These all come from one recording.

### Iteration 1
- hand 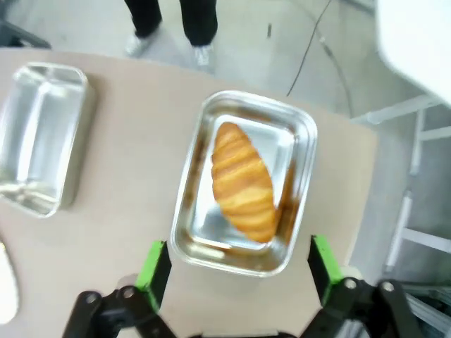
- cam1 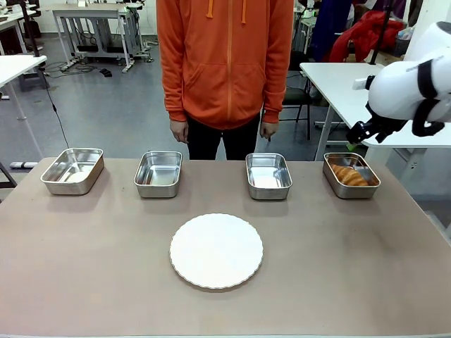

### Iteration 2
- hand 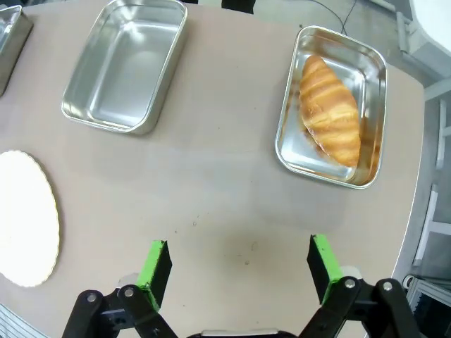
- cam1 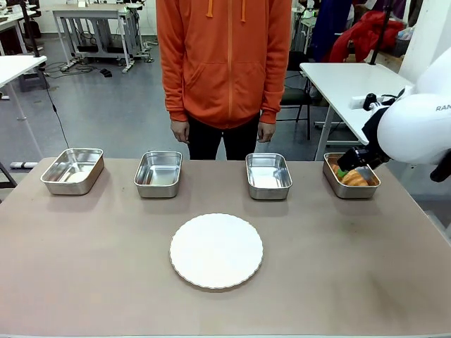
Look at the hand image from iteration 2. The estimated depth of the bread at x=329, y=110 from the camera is twenty-seven centimetres.
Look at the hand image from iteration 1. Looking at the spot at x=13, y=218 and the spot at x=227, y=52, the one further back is the spot at x=227, y=52.
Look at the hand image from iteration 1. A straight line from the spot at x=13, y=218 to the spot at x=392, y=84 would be one hundred seventy-nine centimetres long.
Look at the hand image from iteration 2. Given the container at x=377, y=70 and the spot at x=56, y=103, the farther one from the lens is the spot at x=56, y=103.
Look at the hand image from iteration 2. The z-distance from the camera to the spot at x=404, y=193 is thirty-one centimetres.
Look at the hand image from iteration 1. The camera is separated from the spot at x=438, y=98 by thirty-three centimetres.
